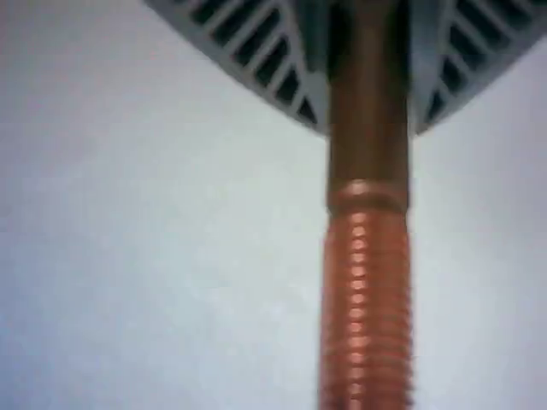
Prompt: Could you work out the distance between the spot at (x=392, y=34) and the spot at (x=395, y=45)? I need it in inches. Number only.
Response: 0.1

Prompt: Camera-to-spot at (x=392, y=34) range? I need it in inches. Number only.
Response: 3.3

Prompt: In this image, is the spot at (x=395, y=45) over 6.4 in away from the camera? (Y/N)
Response: N

